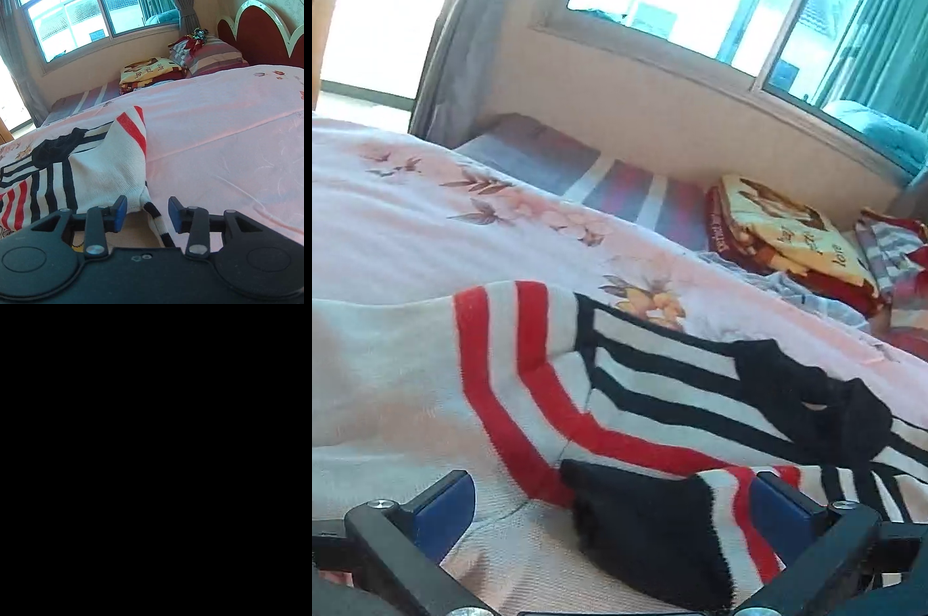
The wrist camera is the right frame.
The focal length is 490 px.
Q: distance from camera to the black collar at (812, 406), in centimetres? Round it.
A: 33 cm
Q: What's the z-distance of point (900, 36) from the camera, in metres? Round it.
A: 2.32 m
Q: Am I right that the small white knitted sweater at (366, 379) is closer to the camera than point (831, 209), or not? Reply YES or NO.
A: YES
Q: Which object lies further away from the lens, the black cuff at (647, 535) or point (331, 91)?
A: Point (331, 91)
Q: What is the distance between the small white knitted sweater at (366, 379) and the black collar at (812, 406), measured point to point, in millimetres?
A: 287 mm
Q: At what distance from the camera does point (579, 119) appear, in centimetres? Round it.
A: 174 cm
